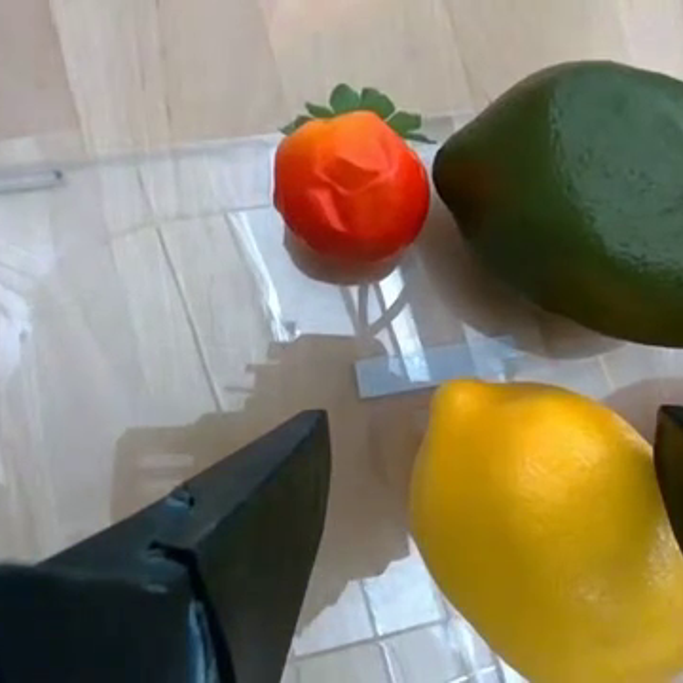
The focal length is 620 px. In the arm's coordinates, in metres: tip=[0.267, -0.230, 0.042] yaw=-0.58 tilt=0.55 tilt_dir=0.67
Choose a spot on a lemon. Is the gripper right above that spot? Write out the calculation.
Lemon: at (553, 522)
Where the gripper would land: (484, 448)
Gap right in the image ≈ 0.009 m
Gap up in the image ≈ -0.012 m
Image right, in the arm's axes = (cos(yaw), sin(yaw)) = (cos(-0.58), sin(-0.58)) = (0.836, -0.548)
Image up, in the arm's axes = (-sin(yaw), cos(yaw)) = (0.548, 0.836)
Move = gap right × image right + gap up × image up = 0.009 × (0.836, -0.548) + (-0.012) × (0.548, 0.836) = (0.001, -0.015) m
Target = tip + move = (0.267, -0.230) + (0.001, -0.015) = (0.268, -0.245) m
Distance to move = √(0.001² + (-0.015)²) = 0.015 m
Lined up (within 0.02 m)? 0.015 < 0.02, so yes
